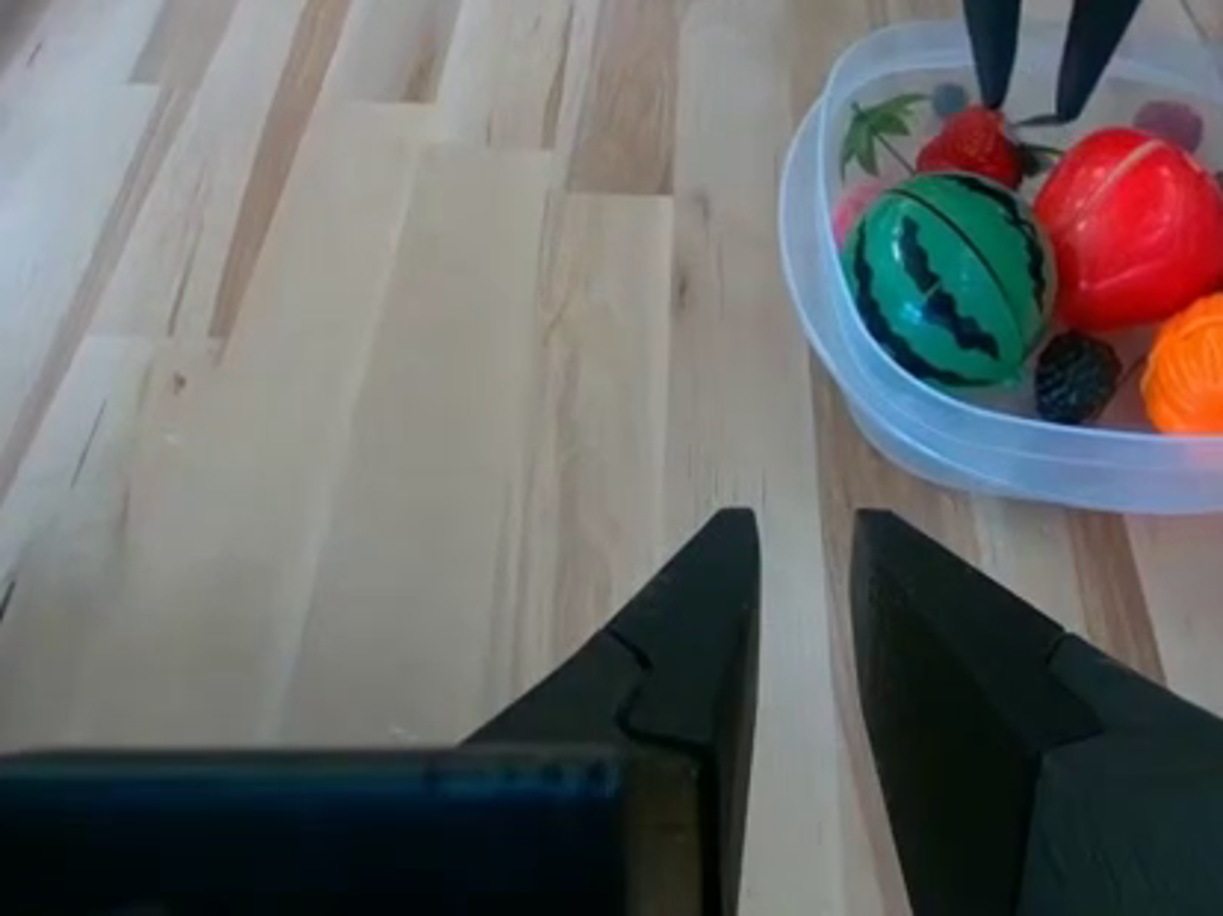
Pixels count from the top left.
Query: In an upside-down mirrored copy of this picture, flipped only top to bottom, which half holds the tomato at (x=1129, y=205): left or right?
Result: right
Query: Compared with the right side of the image, does the left side show less or more of the green-striped watermelon?
Result: less
